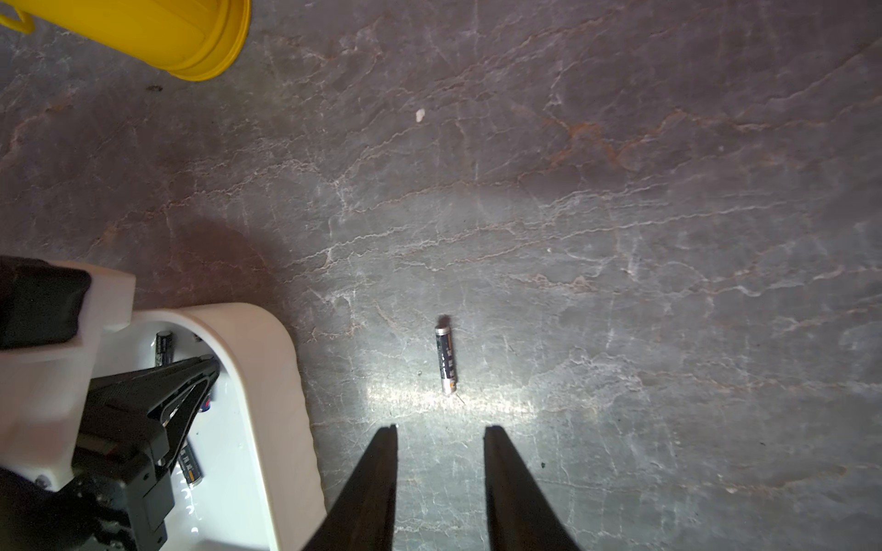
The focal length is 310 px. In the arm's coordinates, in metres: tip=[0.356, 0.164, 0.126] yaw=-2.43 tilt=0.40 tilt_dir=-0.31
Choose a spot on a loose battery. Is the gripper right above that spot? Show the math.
Loose battery: pixel (444, 361)
Going straight down, the gripper lands at: (474, 328)
Error right in the image ≈ -0.018 m
Error up in the image ≈ -0.019 m
Image right, in the arm's axes = (cos(yaw), sin(yaw)) = (cos(-2.43), sin(-2.43)) = (-0.757, -0.653)
Image up, in the arm's axes = (-sin(yaw), cos(yaw)) = (0.653, -0.757)
Move = error right · image right + error up · image up = -0.018 · (-0.757, -0.653) + (-0.019) · (0.653, -0.757) = (0.001, 0.026) m
Target = tip + move = (0.356, 0.164) + (0.001, 0.026) = (0.357, 0.190) m
Length of the move = √(0.001² + 0.026²) = 0.026 m
Lined up (within 0.02 m)? 0.026 ≥ 0.02, so no
